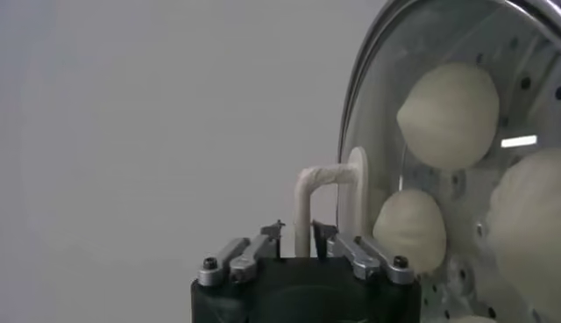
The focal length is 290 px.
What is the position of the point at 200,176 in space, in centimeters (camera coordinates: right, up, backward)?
(-14.9, -2.6, -52.6)

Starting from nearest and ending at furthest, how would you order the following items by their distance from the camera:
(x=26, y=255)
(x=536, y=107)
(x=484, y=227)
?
(x=536, y=107) < (x=484, y=227) < (x=26, y=255)

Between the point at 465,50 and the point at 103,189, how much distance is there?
1.759 feet

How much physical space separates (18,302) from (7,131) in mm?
277

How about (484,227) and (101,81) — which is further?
(101,81)

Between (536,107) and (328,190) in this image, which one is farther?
(328,190)

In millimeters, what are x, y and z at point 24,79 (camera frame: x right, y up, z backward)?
(-432, 139, -478)

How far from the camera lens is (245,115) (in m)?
0.550

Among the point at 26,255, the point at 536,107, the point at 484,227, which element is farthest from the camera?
the point at 26,255

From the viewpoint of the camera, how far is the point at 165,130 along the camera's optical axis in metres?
0.522

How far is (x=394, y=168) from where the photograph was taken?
31.1 cm

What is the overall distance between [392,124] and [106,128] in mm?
468

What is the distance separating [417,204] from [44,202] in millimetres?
563

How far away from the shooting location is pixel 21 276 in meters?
0.464

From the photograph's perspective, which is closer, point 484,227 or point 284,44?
point 484,227

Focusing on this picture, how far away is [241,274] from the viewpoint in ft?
0.511

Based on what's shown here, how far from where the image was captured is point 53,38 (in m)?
0.497

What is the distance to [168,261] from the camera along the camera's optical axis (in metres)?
0.498

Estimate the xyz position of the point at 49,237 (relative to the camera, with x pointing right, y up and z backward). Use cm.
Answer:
(-38.5, -12.3, -47.2)

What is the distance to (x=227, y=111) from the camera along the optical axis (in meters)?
0.548

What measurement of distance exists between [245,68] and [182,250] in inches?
14.01

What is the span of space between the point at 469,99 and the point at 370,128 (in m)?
0.107

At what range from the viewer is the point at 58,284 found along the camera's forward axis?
1.534 feet
